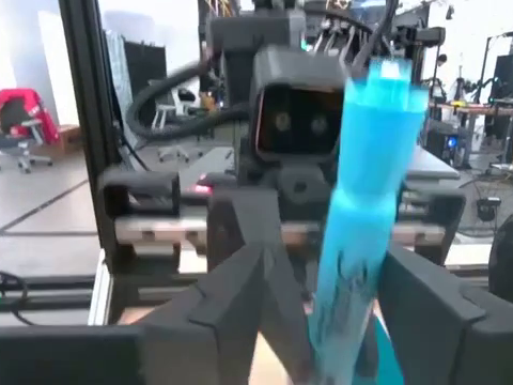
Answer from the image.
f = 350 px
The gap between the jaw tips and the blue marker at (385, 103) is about 5.3 centimetres.
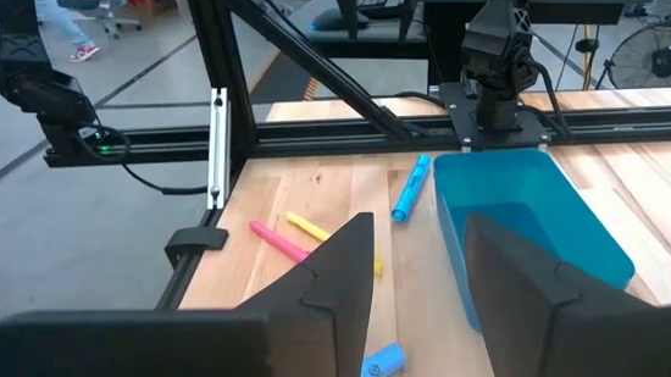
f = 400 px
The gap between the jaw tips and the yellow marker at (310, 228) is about 33.5 centimetres.
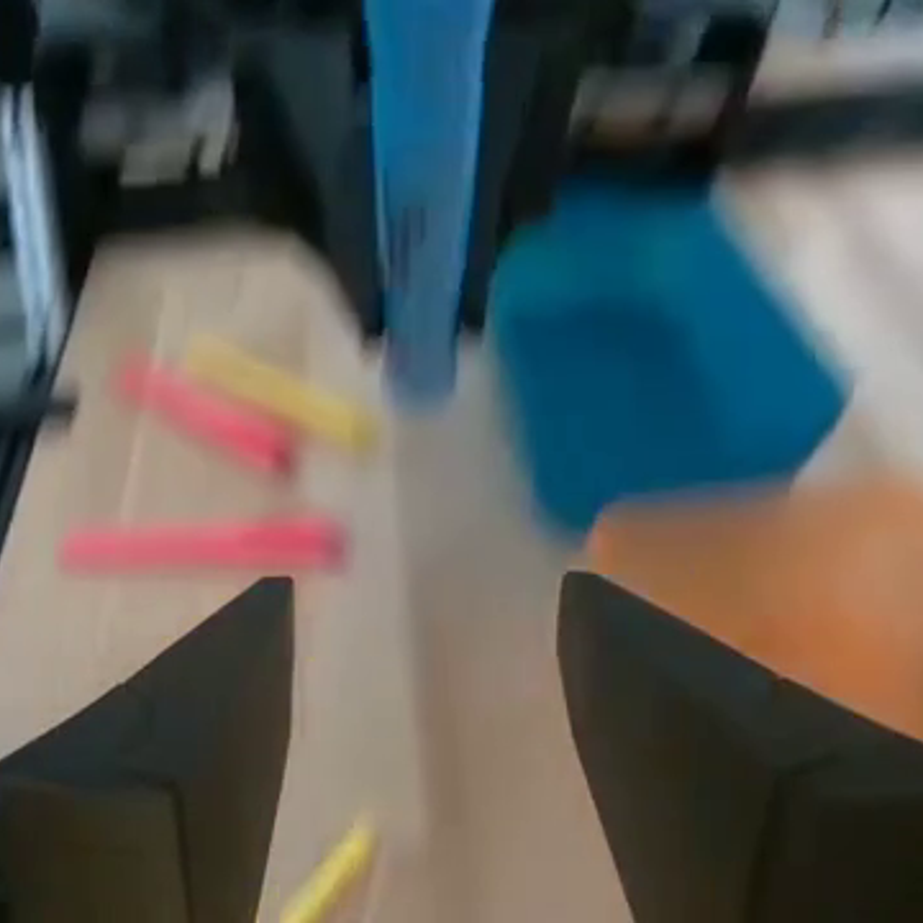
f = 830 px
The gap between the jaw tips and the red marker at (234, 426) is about 33.7 centimetres.
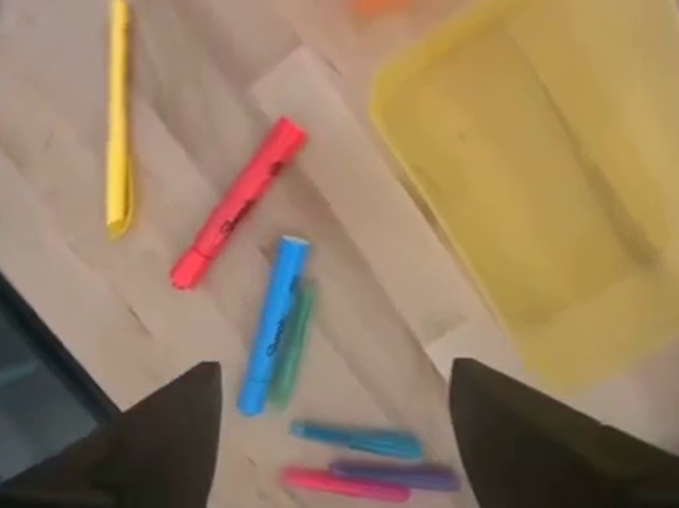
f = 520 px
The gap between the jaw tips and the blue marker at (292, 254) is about 20.5 centimetres.
